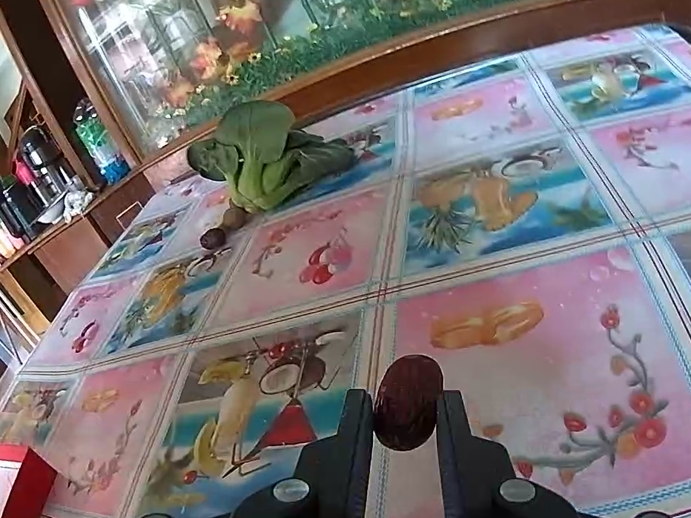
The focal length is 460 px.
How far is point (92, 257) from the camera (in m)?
1.343
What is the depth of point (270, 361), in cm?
25.0
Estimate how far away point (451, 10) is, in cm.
109.7
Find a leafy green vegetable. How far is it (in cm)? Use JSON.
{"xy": [266, 159], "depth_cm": 39.6}
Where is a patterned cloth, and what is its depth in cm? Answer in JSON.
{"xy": [658, 287], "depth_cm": 18.8}
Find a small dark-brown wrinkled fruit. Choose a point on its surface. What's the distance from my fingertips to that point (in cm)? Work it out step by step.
Where the fingertips would meet: pixel (407, 410), depth ≈ 12.9 cm
Small dark-brown wrinkled fruit: pixel (410, 387), depth ≈ 12.3 cm
Forward = object depth - fingertip depth = 12.3 - 12.9 = -0.6 cm
Right of the fingertips ≈ 0.1 cm
Down from the fingertips ≈ -0.8 cm
Total distance = sqrt(forward^2 + right^2 + down^2) = sqrt((-0.6)^2 + 0.1^2 + (-0.8)^2) = 1.0 cm
